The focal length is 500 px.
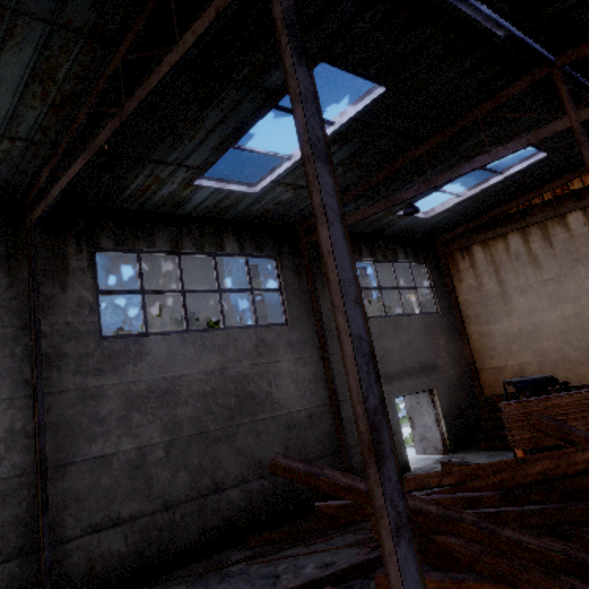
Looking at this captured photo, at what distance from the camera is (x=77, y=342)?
1037 cm

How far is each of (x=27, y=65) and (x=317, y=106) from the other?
16.6ft

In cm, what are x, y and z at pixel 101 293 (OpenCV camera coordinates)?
(-431, -5, 1100)

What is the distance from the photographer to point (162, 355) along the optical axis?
11.6 metres

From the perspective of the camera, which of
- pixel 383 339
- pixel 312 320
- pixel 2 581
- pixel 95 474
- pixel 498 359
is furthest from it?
pixel 498 359

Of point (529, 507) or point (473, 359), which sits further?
point (473, 359)

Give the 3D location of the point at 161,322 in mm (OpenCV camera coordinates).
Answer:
(-10472, 1993, 39175)

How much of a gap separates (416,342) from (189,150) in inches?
459

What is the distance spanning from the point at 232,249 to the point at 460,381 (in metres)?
10.9

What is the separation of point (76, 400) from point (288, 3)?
8.63 metres

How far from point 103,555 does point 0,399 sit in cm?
354

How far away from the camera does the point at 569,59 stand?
10.0m

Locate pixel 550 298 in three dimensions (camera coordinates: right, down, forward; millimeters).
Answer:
(8915, 24, 18417)

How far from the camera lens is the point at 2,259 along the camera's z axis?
31.7 feet

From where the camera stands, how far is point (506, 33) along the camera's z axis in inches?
340

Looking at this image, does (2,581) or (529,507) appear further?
(2,581)

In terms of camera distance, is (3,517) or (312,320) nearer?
(3,517)

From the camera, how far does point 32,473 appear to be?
9346 millimetres

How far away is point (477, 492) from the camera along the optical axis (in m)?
8.90

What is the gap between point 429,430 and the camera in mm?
18817

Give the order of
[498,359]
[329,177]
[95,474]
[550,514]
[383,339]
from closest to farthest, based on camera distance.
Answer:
[329,177] < [550,514] < [95,474] < [383,339] < [498,359]

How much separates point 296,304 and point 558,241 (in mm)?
9897

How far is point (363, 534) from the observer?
37.1 ft
